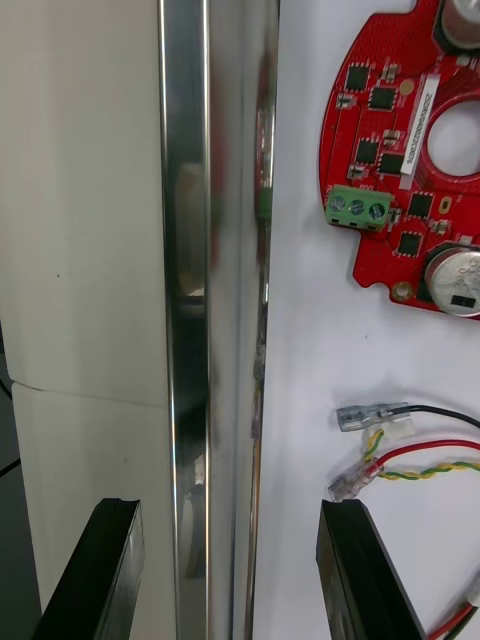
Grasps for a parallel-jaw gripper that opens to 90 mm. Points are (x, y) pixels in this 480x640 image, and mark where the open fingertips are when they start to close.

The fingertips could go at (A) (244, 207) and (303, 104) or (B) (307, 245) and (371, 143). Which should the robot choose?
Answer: B

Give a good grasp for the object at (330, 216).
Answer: [[342, 264], [367, 144]]

